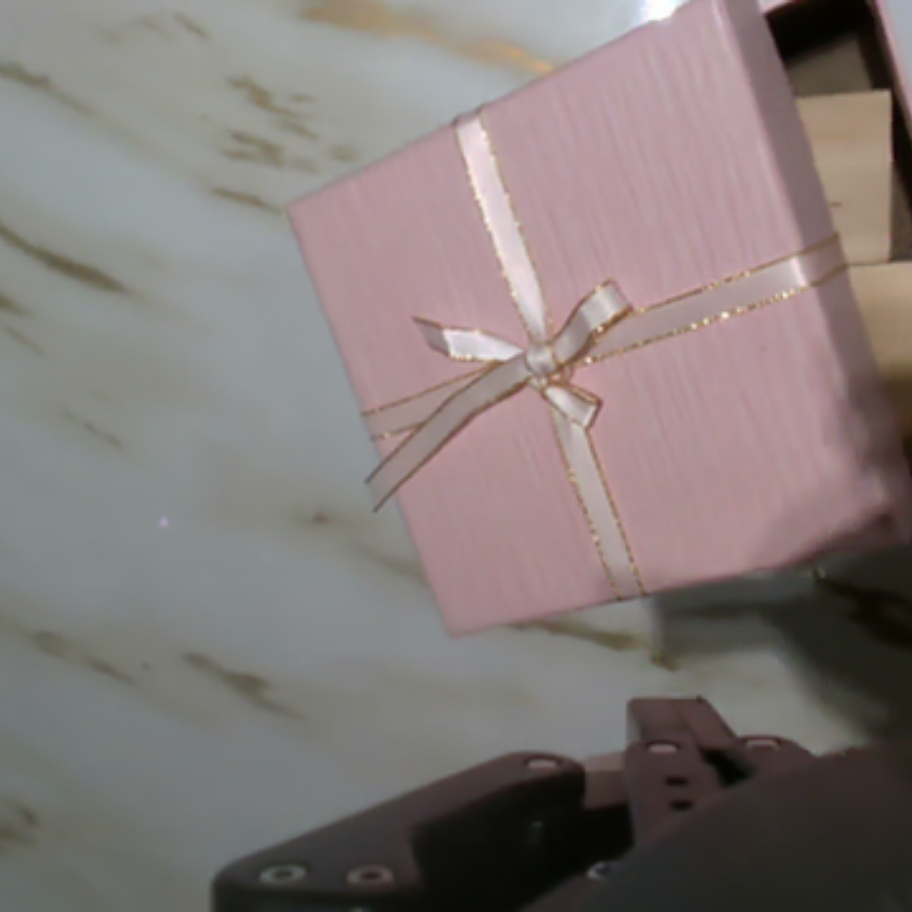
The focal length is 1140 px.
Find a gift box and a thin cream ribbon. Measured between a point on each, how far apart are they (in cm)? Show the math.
Gift box: pixel (578, 262), depth ≈ 32.2 cm
Thin cream ribbon: pixel (611, 328), depth ≈ 32.2 cm
Offset across the image ≈ 2.1 cm
Depth offset = 32.2 - 32.2 = 0.0 cm
Distance = sqrt(offset across the image^2 + depth offset^2) = sqrt(2.1^2 + 0.0^2) = 2.1 cm
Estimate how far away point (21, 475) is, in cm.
48.1
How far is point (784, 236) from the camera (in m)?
0.29
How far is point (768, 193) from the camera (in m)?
0.29
